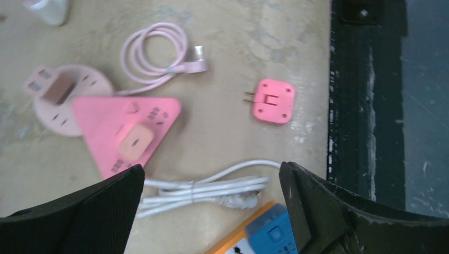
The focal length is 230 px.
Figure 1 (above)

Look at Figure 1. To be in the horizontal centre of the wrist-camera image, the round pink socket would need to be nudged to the right.
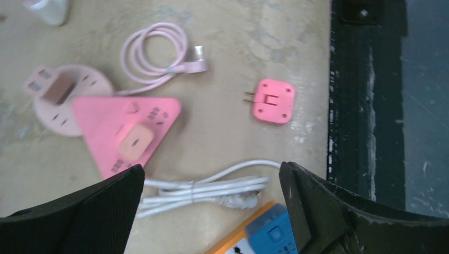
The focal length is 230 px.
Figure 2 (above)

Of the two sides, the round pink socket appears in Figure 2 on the left.
